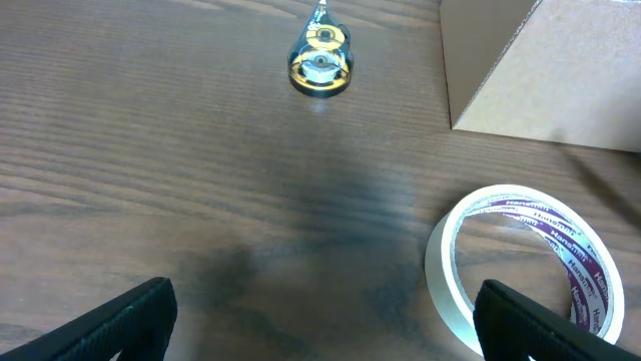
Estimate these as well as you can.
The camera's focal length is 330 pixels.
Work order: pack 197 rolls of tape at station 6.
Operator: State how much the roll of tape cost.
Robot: The photo can't show what the roll of tape cost.
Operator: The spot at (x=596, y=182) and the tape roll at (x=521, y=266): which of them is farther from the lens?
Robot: spot at (x=596, y=182)
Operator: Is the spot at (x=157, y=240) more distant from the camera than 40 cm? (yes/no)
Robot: no
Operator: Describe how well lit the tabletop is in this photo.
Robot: Moderately lit, with soft shadows
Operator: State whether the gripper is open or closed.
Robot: Open
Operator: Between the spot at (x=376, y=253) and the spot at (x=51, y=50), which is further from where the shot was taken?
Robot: spot at (x=51, y=50)
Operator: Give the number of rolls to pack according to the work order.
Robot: 197 rolls
